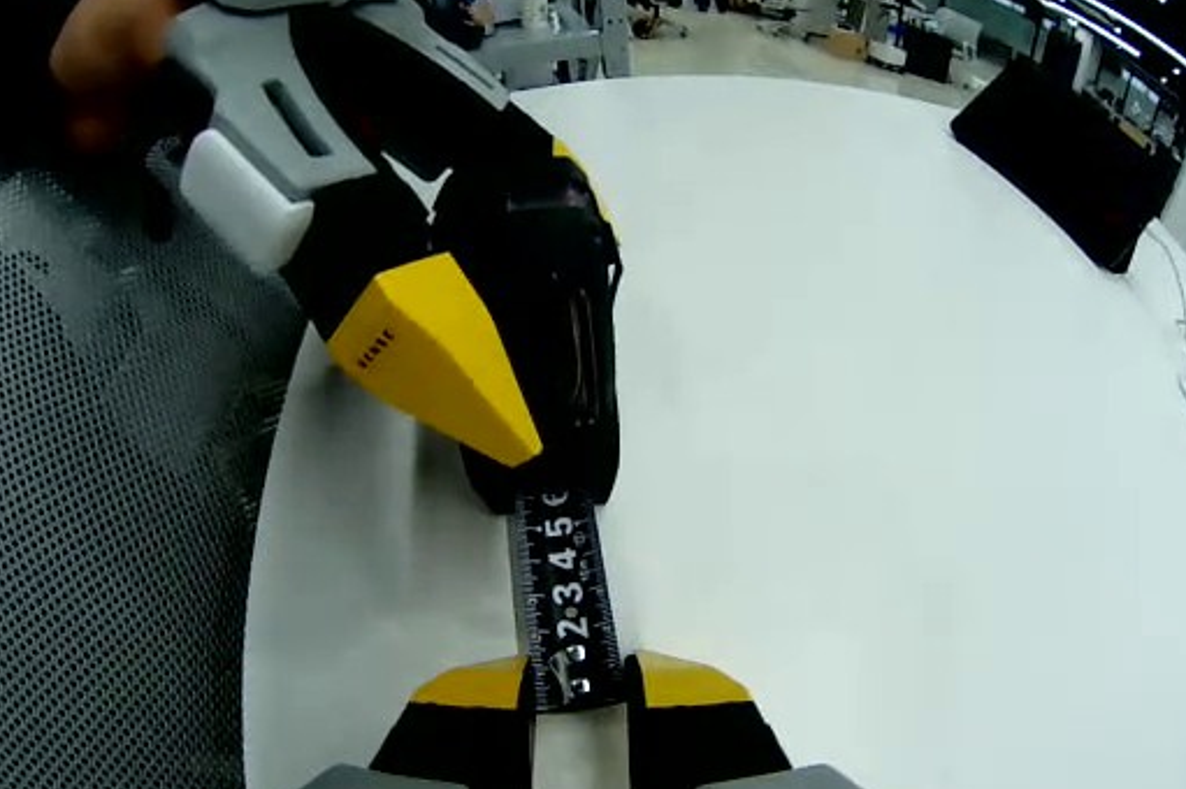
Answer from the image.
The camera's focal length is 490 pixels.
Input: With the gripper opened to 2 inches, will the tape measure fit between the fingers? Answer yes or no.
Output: yes
